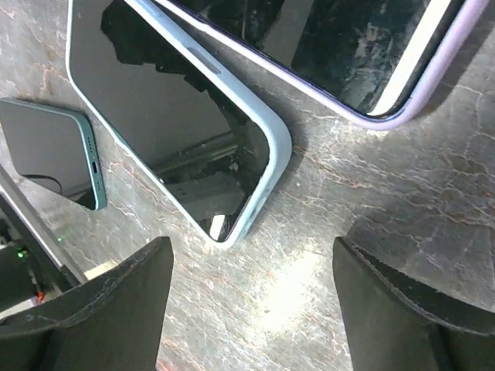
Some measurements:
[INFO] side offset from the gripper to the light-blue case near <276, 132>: 0.9 cm right
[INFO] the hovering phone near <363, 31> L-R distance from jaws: 3.2 cm right
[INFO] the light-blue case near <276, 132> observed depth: 14.3 cm
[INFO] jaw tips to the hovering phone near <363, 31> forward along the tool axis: 2.4 cm
